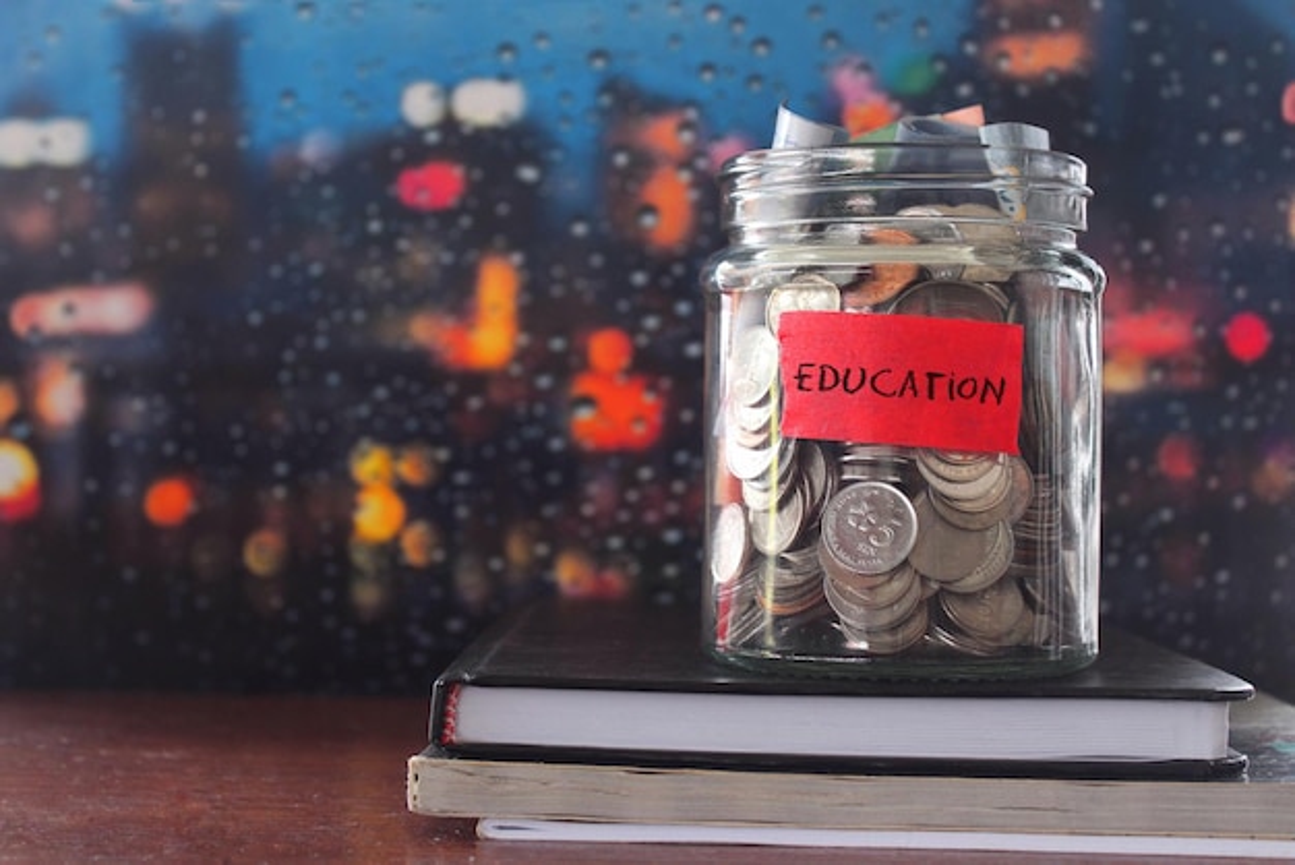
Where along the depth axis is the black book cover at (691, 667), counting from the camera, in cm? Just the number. 60.1
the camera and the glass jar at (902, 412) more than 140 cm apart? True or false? false
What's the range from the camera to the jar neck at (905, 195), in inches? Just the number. 24.1
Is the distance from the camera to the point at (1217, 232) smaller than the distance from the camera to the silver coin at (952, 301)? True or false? false
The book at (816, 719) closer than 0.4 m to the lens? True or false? false
